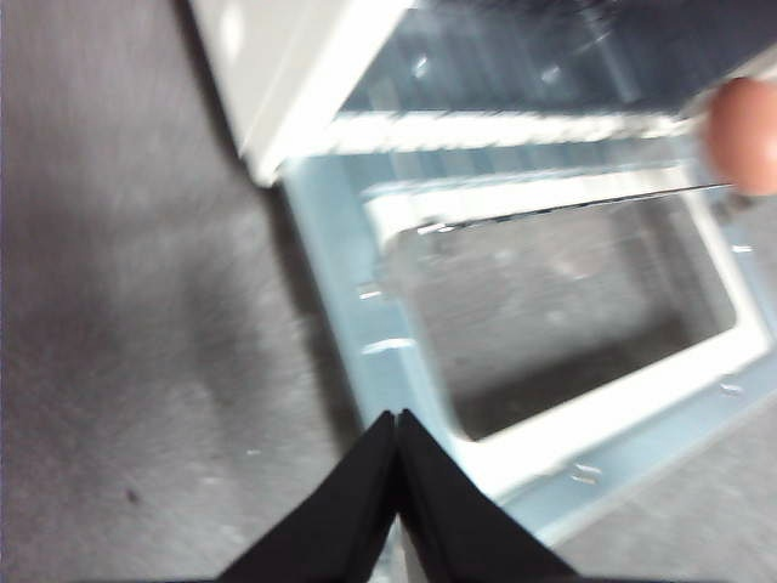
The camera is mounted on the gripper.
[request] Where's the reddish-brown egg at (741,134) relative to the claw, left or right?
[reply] Right
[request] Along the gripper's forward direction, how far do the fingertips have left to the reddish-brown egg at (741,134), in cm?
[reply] 18.9 cm
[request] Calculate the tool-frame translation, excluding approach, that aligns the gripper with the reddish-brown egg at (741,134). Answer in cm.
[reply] 17.5 cm right, 4.8 cm up
